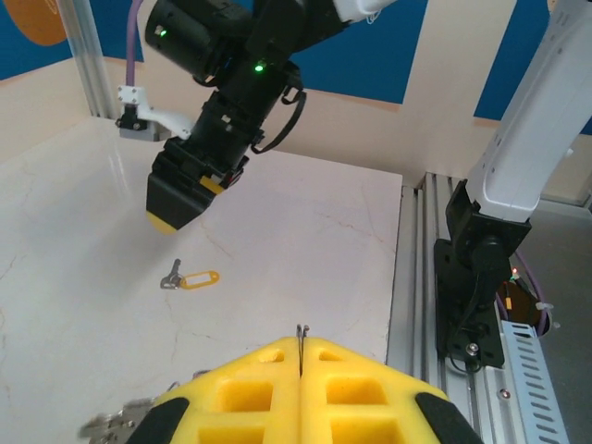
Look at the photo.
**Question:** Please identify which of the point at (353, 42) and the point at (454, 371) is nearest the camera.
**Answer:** Measured from the camera, the closer of the point at (353, 42) and the point at (454, 371) is the point at (454, 371).

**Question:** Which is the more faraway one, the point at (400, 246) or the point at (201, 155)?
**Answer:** Looking at the point at (400, 246) and the point at (201, 155), the one further back is the point at (400, 246).

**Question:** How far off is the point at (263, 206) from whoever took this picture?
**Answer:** The range from the camera to the point at (263, 206) is 0.596 m.

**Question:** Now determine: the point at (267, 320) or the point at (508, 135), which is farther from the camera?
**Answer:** Between the point at (267, 320) and the point at (508, 135), the one lying at greater depth is the point at (267, 320).

